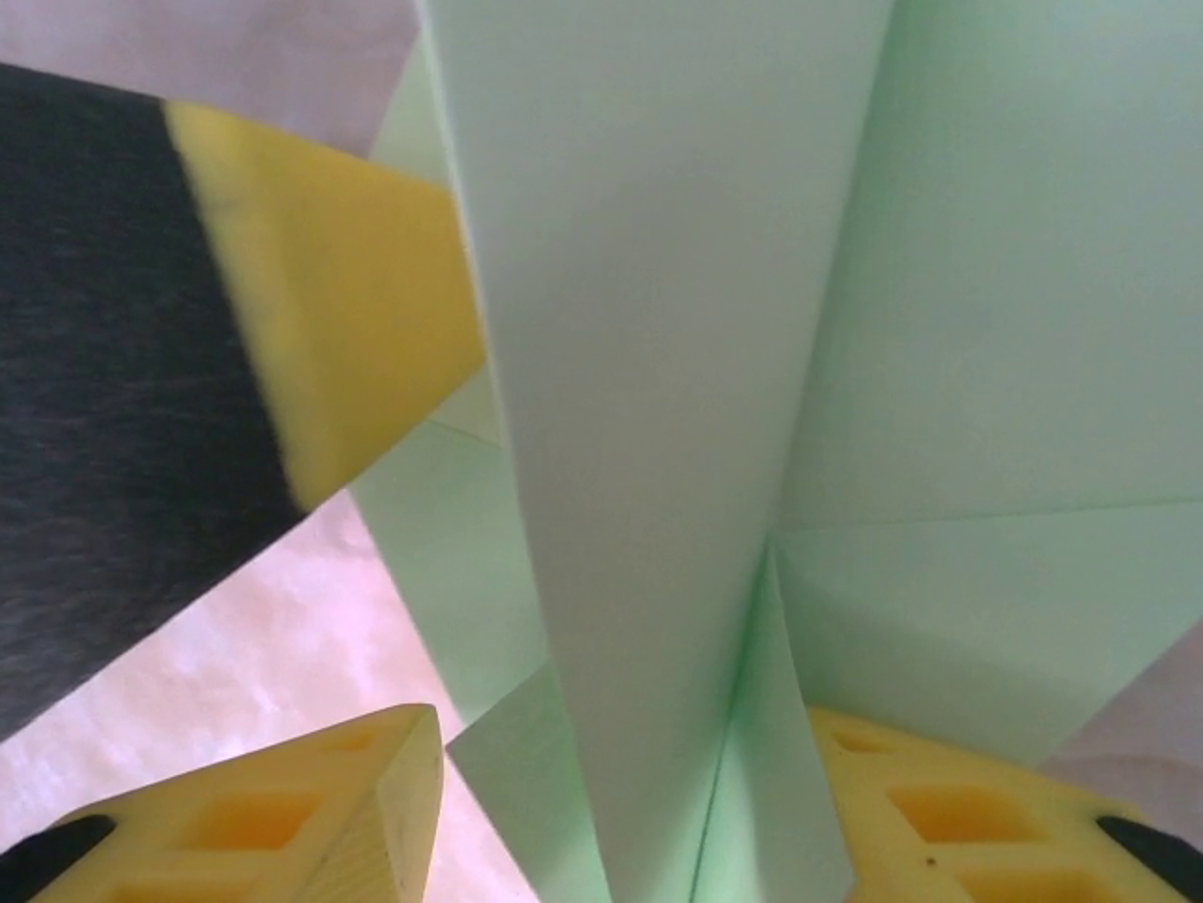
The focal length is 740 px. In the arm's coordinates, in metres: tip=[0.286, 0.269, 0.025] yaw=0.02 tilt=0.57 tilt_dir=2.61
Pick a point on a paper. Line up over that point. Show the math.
Paper: pixel (775, 847)
Where the gripper would land: (661, 685)
Offset right in the image ≈ 0.022 m
Offset up in the image ≈ -0.007 m
Image right, in the arm's axes = (cos(yaw), sin(yaw)) = (cos(0.02), sin(0.02)) = (1.000, 0.020)
Image up, in the arm's axes = (-sin(yaw), cos(yaw)) = (-0.020, 1.000)
Move = offset right × image right + offset up × image up = 0.022 × (1.000, 0.020) + (-0.007) × (-0.020, 1.000) = (0.022, -0.007) m
New position = tip + move = (0.286, 0.269) + (0.022, -0.007) = (0.308, 0.262) m
Length of the move = √(0.022² + (-0.007)²) = 0.023 m
Lined up to begin with (within 0.02 m)? 0.023 ≥ 0.02, so no
